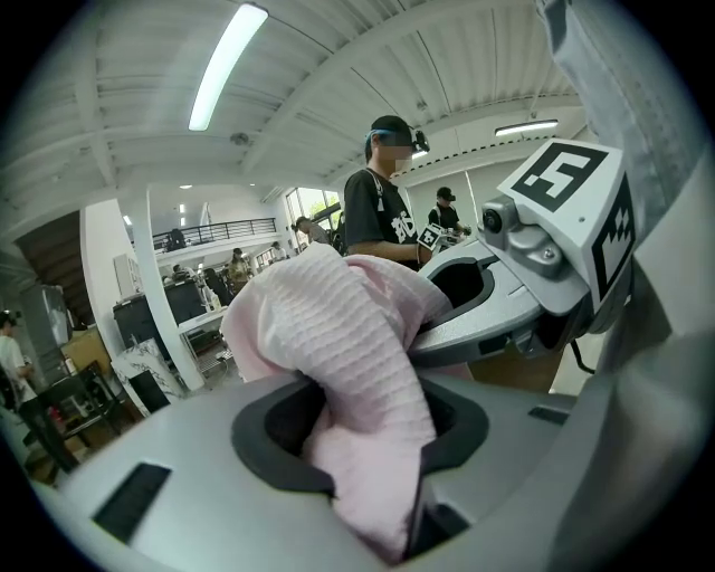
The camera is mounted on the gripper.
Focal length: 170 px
please estimate depth for the spot at x=269, y=171
Tell me briefly.
It's 7.8 ft away.
How far does the spot at x=266, y=164 lie from the point of view of this shot? Tell me briefly.
Close to 7.4 ft.
Measure how far the spot at x=266, y=164 and the spot at x=458, y=186 are from each other. Tell me briefly.
About 14.5 ft apart.
